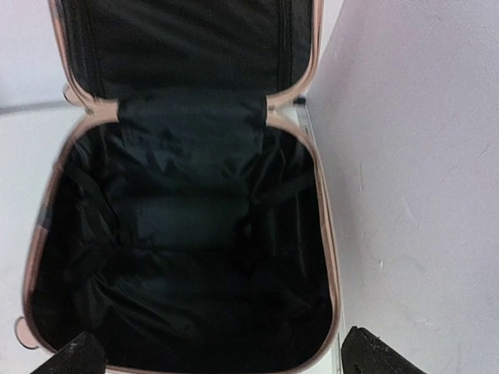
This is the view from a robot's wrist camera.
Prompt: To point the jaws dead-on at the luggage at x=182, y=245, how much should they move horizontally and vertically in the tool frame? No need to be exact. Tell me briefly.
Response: Move 0.06 meters left and 0.17 meters down.

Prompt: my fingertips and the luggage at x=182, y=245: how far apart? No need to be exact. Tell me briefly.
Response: The fingertips are 0.37 meters from the luggage at x=182, y=245.

